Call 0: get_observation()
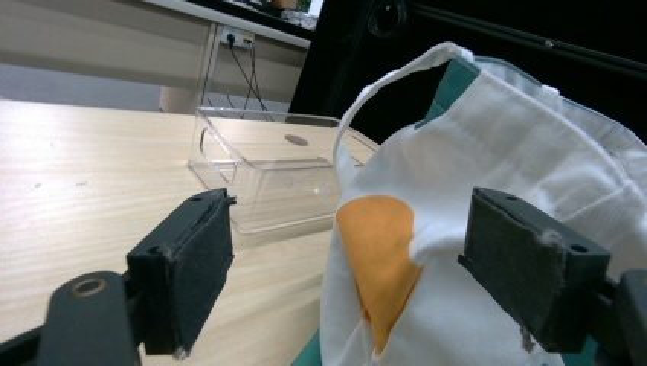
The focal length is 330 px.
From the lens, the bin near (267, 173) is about 320 mm away.
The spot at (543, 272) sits 69 mm from the camera.
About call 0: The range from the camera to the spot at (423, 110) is 1374 mm.
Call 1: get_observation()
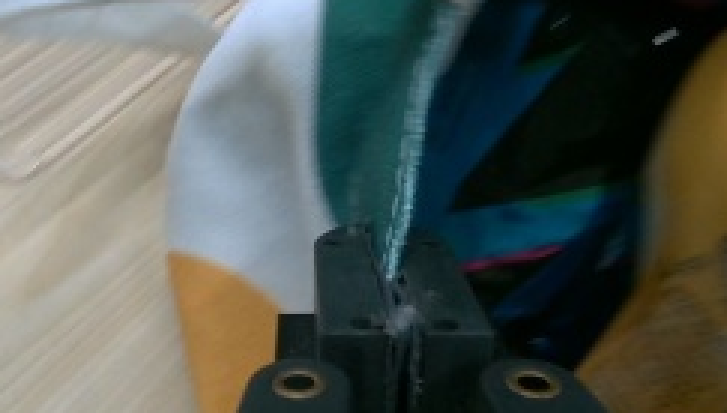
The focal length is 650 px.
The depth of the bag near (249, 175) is 151 mm.
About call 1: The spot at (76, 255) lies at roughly 205 mm from the camera.
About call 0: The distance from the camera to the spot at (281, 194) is 357 mm.
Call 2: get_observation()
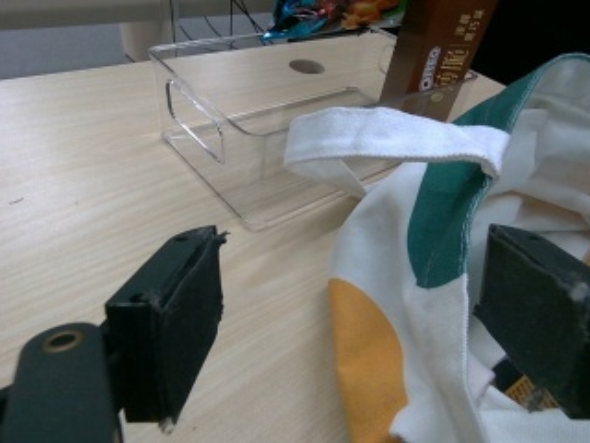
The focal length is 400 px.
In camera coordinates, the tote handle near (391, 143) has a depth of 153 mm.
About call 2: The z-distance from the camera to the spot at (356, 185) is 305 mm.
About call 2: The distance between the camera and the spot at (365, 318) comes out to 191 mm.
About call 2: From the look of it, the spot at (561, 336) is 70 mm from the camera.
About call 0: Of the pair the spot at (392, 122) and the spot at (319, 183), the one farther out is the spot at (392, 122).
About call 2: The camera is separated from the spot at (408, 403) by 151 mm.
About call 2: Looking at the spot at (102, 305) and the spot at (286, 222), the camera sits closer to the spot at (102, 305).
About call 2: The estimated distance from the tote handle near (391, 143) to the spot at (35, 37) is 2545 mm.
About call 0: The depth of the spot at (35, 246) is 254 mm.
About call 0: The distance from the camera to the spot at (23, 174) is 314 mm.
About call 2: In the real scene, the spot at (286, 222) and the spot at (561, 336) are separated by 242 mm, point to point.
